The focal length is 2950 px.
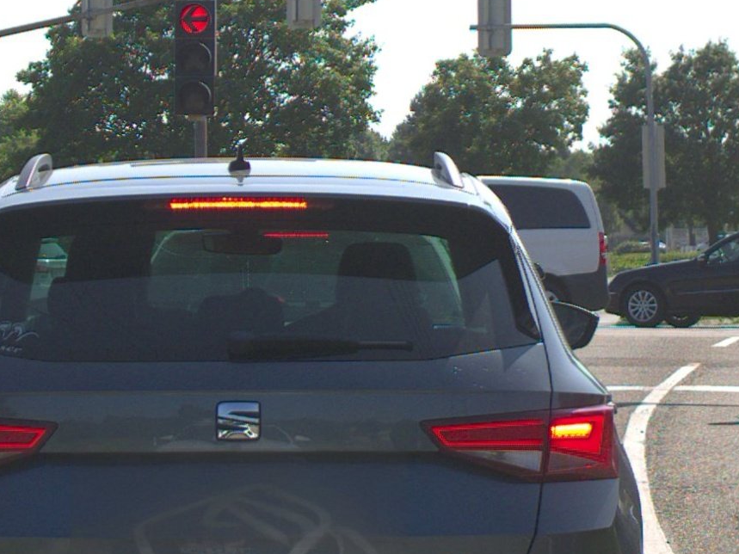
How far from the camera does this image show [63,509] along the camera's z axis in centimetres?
603

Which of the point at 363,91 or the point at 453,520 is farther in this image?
the point at 363,91

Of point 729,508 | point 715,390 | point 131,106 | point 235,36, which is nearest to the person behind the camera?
point 729,508

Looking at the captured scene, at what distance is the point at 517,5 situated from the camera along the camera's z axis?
175ft

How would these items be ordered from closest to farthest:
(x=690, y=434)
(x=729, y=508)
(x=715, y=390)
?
1. (x=729, y=508)
2. (x=690, y=434)
3. (x=715, y=390)

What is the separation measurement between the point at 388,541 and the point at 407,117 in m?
66.7

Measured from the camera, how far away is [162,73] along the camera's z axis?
68.8 metres

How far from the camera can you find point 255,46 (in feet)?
227

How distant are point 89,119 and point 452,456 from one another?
64.7 metres

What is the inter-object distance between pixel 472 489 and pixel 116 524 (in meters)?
0.77

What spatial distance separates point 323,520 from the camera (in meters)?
6.05

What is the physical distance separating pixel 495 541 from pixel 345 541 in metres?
0.31

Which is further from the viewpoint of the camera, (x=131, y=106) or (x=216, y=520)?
(x=131, y=106)

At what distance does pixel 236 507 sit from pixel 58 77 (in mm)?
65910

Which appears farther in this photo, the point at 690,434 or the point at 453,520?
the point at 690,434

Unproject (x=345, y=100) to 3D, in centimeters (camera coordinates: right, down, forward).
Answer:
(-56, -415, 6976)

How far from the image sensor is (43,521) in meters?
6.04

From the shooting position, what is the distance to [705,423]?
1953cm

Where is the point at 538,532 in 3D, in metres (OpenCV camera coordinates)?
(0.35, 0.52, 6.04)

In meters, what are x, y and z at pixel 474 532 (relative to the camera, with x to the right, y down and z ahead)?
(0.21, 0.52, 6.03)

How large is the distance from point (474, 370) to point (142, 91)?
63.6 m

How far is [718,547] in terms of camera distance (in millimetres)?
12771

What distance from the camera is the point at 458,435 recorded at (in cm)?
617
